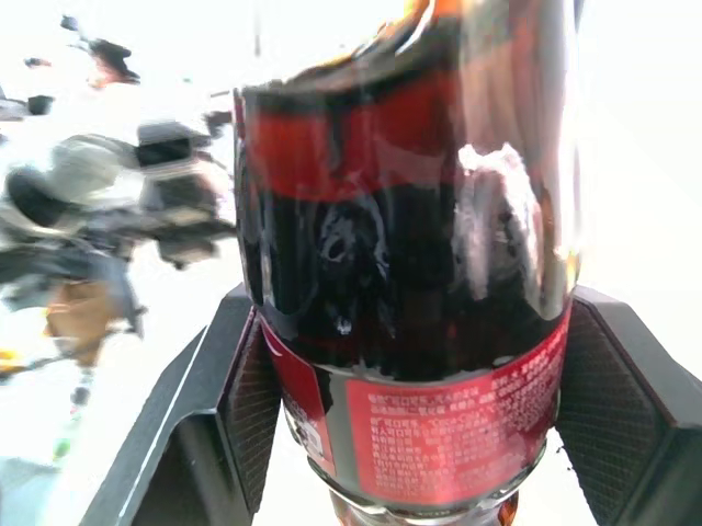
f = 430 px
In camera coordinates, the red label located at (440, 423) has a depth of 58 millimetres.
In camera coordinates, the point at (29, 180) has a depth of 274 millimetres.
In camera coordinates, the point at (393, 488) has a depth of 65 millimetres.
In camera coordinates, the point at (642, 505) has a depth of 60 millimetres.
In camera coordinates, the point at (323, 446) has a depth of 68 millimetres.
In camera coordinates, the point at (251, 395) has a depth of 66 millimetres.
